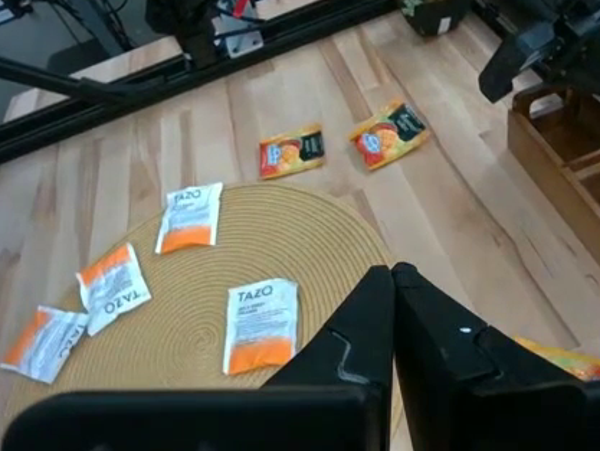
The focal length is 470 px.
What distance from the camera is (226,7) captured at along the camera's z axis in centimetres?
65.6

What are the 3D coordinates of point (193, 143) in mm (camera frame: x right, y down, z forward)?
(-132, -104, 607)

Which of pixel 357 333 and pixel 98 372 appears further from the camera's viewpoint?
pixel 98 372

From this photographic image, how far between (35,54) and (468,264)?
307.4 centimetres

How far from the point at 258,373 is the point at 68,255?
290mm

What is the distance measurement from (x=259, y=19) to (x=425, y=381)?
2.260ft

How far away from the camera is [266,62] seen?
26.29 inches

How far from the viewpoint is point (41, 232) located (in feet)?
1.946

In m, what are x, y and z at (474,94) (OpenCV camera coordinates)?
(0.194, -0.146, 0.499)

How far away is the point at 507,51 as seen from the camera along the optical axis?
28.5 centimetres

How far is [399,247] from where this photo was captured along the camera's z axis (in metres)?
0.415

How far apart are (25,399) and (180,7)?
44.7cm

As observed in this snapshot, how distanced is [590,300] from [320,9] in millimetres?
545

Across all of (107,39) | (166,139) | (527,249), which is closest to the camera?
(527,249)

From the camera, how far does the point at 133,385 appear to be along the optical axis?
42.1cm

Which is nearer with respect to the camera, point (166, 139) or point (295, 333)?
point (295, 333)

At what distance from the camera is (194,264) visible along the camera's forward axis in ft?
1.574

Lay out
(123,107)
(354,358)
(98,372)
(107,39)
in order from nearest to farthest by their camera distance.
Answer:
1. (354,358)
2. (98,372)
3. (123,107)
4. (107,39)

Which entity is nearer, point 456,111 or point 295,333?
point 295,333

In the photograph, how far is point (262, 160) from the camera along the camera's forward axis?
0.540 m

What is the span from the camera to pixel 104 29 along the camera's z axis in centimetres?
159.2

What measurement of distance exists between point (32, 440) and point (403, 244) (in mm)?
395

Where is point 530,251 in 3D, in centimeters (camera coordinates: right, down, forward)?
(19.1, 2.2, 37.0)
